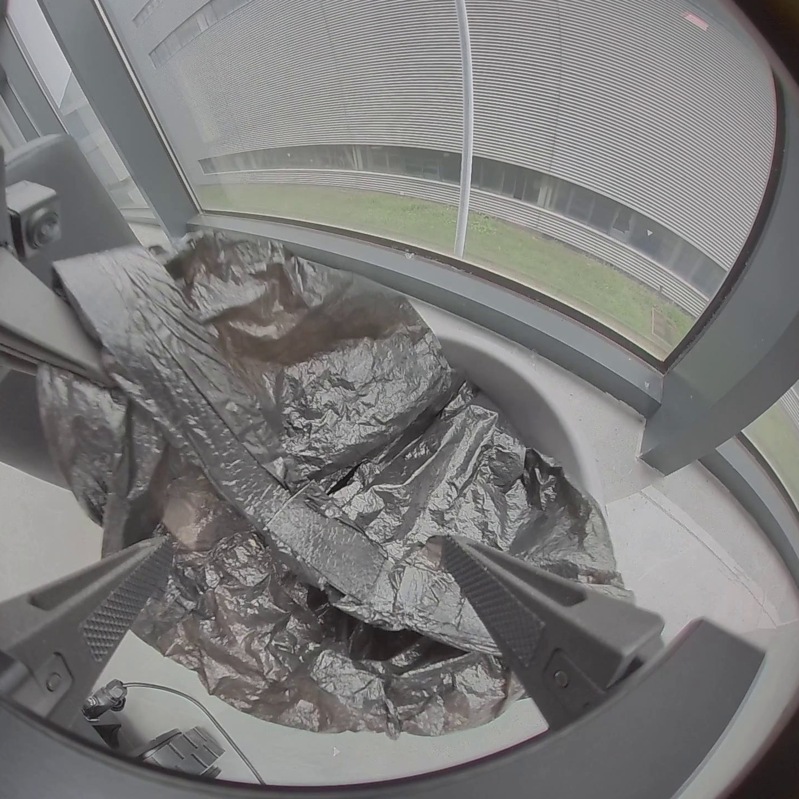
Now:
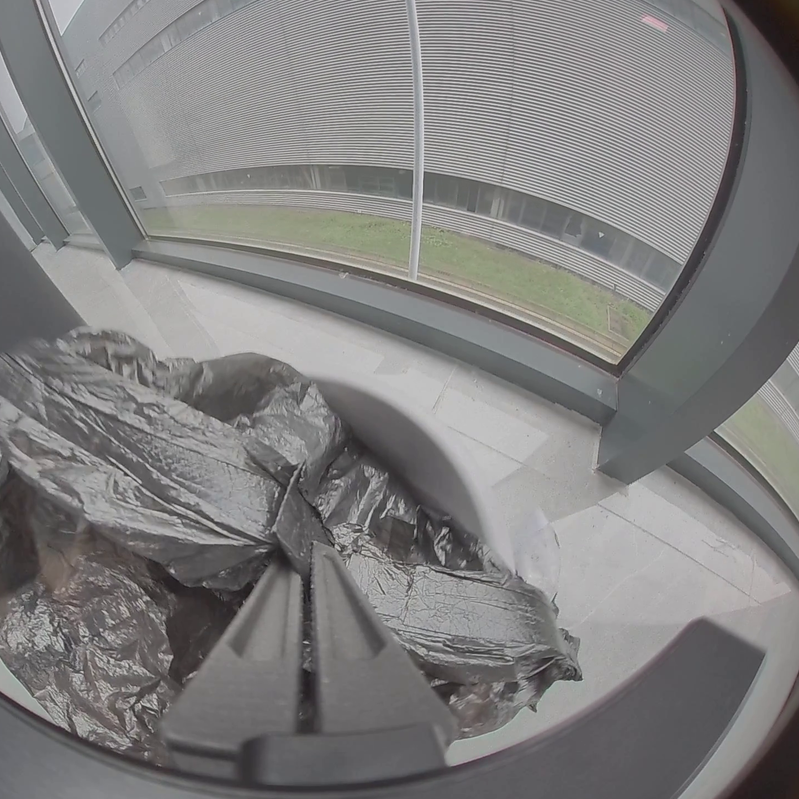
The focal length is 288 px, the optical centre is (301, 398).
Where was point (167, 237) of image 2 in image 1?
[220, 211]
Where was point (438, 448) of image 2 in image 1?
[544, 401]
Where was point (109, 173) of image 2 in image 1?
[166, 146]
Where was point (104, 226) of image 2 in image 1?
[161, 198]
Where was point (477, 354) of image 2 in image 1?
[541, 339]
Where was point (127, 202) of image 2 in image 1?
[183, 175]
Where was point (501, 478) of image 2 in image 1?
hidden
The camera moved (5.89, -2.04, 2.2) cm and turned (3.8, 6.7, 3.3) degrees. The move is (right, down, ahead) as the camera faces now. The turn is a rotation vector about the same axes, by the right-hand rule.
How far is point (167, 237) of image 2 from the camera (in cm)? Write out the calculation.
Match in image 1: (220, 211)
Lens distortion: too large to triangulate
Estimated depth: about 85.3 cm
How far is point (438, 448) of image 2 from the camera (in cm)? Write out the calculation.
Match in image 1: (544, 401)
Lens distortion: too large to triangulate
Estimated depth: about 13.2 cm
